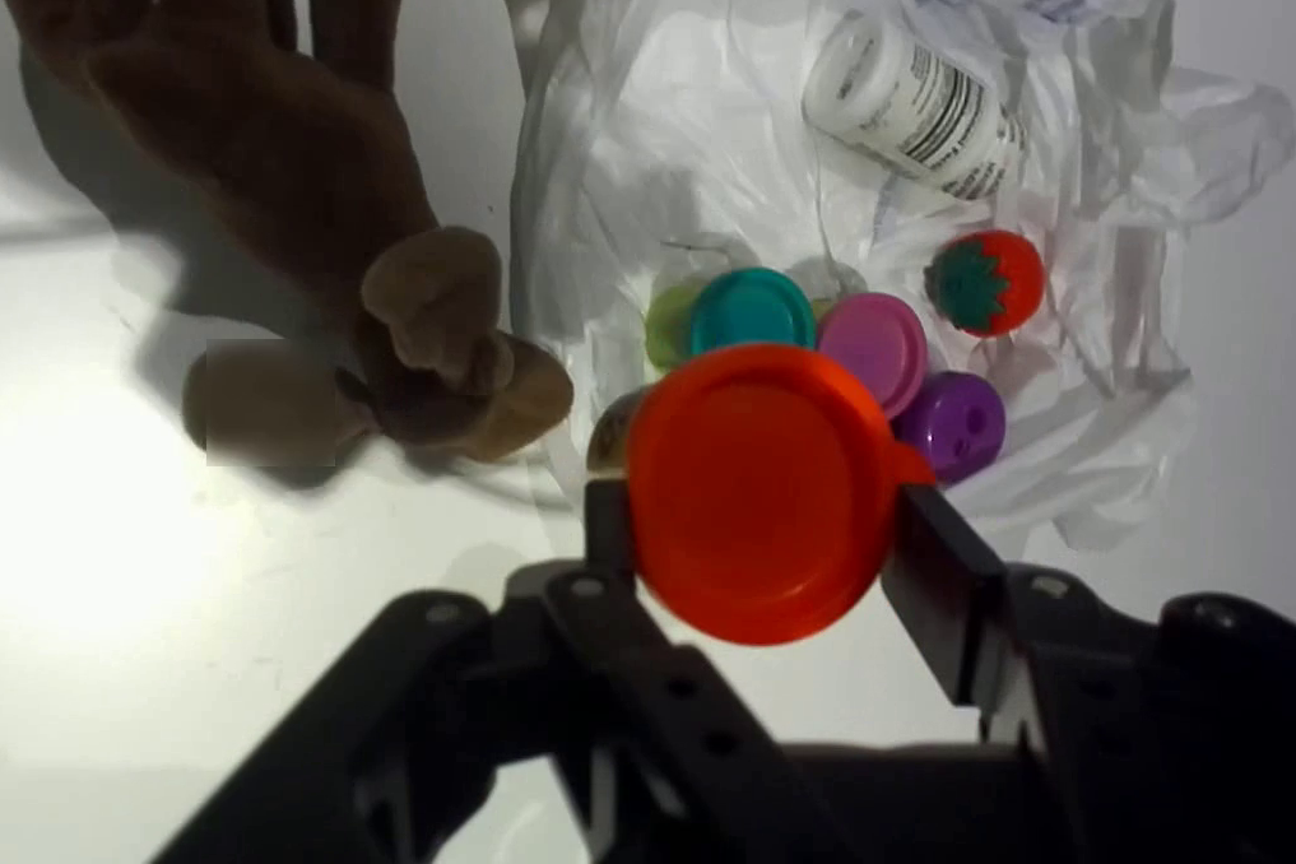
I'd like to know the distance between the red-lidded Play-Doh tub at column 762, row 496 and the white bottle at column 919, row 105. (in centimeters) It comes to 25 centimeters.
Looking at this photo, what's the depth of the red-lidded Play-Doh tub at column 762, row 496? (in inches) The red-lidded Play-Doh tub at column 762, row 496 sits about 6 inches away.
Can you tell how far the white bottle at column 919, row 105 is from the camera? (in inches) Roughly 14 inches from the viewpoint.
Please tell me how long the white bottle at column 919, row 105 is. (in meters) It's 0.09 meters long.
